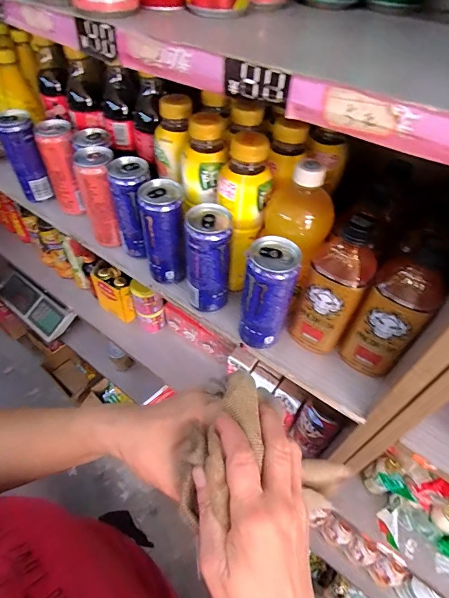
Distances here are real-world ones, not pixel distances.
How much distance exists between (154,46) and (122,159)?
0.22 m

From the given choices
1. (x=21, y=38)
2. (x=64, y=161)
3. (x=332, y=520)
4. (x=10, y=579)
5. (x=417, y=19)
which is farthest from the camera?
(x=332, y=520)

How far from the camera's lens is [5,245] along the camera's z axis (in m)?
1.18

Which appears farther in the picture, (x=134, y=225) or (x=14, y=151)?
(x=14, y=151)

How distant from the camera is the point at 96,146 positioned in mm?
494

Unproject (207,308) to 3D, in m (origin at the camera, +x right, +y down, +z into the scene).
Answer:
(-0.024, 0.013, 0.486)

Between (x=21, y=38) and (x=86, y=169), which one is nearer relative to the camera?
(x=86, y=169)

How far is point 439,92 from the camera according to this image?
0.40m

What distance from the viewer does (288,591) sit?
22.2 centimetres

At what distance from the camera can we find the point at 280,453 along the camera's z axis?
262mm

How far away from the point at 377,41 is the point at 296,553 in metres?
0.47

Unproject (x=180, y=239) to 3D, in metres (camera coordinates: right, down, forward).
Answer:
(-0.058, -0.078, 0.451)

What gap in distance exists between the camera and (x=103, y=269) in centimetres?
80.2

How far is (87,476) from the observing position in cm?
128.7

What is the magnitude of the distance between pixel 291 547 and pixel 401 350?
9.58 inches

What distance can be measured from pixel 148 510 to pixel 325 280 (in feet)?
3.83

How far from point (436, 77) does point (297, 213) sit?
0.22m

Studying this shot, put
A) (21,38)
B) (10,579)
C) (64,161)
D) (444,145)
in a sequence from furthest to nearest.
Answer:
(21,38)
(64,161)
(10,579)
(444,145)

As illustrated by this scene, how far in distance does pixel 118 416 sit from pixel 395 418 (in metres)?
0.28

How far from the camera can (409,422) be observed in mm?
366

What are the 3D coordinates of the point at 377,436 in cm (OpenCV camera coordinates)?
(17.5, 15.7, 41.7)

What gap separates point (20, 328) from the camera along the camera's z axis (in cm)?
146.3
